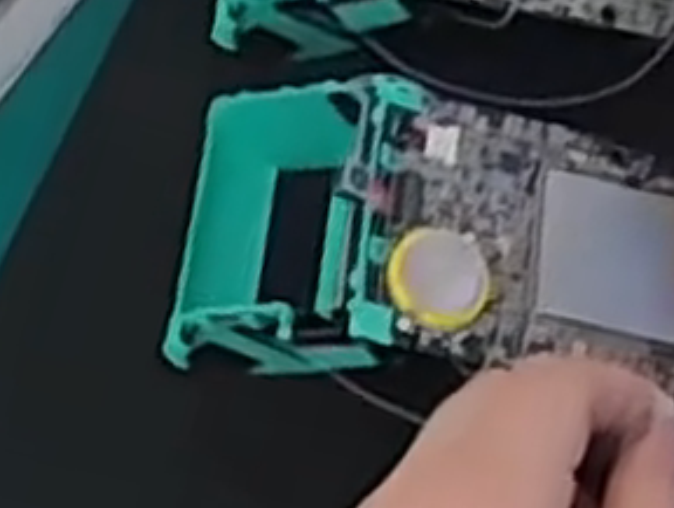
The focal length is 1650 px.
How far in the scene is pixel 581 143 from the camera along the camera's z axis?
411 mm

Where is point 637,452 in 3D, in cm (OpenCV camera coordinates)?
(6.8, 4.5, 37.4)

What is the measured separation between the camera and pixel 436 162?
40.1cm

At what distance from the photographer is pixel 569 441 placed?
35.6cm

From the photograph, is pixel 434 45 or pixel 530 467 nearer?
pixel 530 467

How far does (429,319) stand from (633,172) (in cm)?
7.1

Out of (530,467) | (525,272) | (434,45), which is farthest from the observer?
(434,45)

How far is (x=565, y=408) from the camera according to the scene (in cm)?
36.0

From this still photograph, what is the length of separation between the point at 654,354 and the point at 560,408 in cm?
4.6

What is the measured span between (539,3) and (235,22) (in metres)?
0.082

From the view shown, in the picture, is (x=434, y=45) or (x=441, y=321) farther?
(x=434, y=45)

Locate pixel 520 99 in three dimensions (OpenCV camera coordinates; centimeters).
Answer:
(5.0, -4.2, 44.4)

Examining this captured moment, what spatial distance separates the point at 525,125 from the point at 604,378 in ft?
0.237

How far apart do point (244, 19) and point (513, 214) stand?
96 millimetres

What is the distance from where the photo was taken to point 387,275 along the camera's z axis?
0.385 m

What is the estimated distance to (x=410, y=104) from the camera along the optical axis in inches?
15.87

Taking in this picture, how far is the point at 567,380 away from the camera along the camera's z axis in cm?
36.4

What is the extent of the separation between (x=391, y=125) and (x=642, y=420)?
9.3cm

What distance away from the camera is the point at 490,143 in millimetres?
406

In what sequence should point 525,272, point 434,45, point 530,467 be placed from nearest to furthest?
point 530,467, point 525,272, point 434,45

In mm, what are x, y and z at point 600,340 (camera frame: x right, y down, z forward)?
(63, 21, 392)

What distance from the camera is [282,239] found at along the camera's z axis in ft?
1.494
